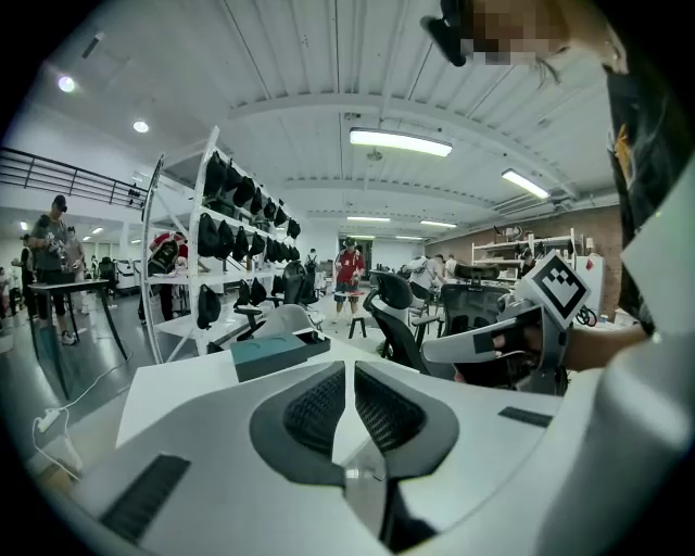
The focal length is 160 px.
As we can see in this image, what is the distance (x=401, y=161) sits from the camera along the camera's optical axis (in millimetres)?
2354

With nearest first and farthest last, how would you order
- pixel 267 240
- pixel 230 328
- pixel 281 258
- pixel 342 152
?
pixel 230 328 → pixel 267 240 → pixel 281 258 → pixel 342 152

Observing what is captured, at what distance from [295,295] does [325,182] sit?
2.686 meters

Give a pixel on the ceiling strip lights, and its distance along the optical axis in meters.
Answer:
[400, 140], 1.476 meters

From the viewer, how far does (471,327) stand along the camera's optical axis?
3.741 ft

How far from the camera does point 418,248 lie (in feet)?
15.393

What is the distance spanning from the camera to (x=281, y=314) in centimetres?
125.2

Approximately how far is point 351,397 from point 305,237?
4.681 metres

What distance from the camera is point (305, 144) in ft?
6.603

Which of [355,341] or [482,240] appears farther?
[482,240]

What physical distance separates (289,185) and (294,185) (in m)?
0.126

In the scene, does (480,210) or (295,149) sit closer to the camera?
(295,149)

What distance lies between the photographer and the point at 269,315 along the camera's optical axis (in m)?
1.205

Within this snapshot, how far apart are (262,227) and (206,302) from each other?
4.201ft

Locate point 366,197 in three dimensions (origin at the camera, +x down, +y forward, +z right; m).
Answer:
(-2.036, 3.766, 0.378)

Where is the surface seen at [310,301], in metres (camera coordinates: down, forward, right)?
(0.430, 3.203, -0.818)

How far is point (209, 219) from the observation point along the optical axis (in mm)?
770

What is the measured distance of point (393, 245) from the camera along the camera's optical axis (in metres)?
4.713
